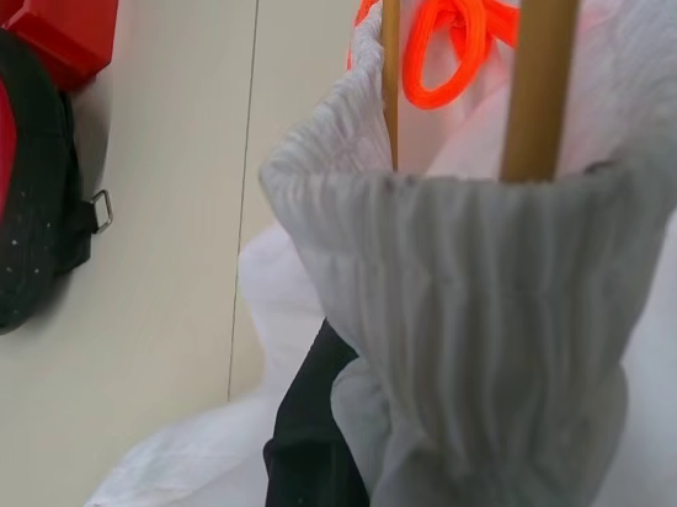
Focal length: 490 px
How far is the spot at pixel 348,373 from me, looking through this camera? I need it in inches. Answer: It's roughly 3.0 in from the lens.
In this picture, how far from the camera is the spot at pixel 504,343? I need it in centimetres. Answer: I'd say 7.1 cm.
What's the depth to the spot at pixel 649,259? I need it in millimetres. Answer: About 81 mm.
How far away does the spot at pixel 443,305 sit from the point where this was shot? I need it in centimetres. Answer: Estimated at 7.1 cm.
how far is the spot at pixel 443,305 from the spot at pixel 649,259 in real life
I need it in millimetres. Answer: My estimate is 40 mm.
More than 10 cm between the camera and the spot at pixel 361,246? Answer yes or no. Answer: No.
